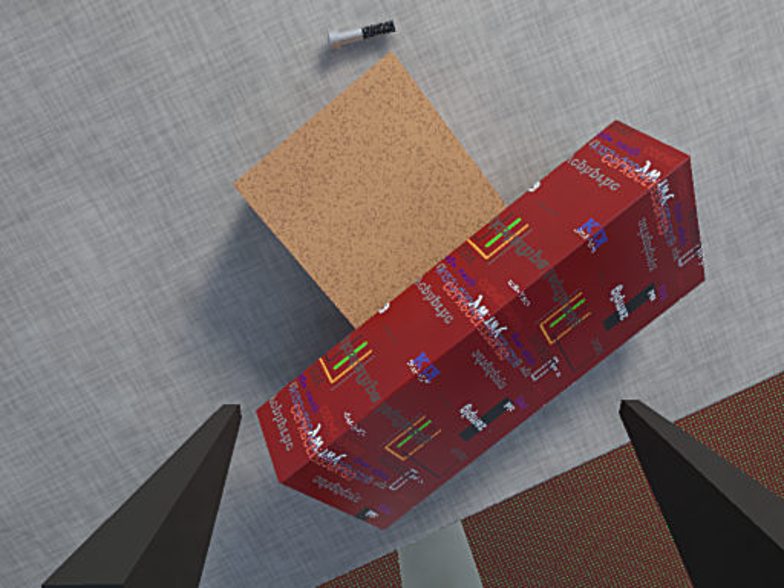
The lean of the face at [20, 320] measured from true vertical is 90°.
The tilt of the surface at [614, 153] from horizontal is 56°.
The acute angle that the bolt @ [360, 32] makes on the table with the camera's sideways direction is 14°.
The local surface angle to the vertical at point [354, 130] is 90°.
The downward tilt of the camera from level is 79°.
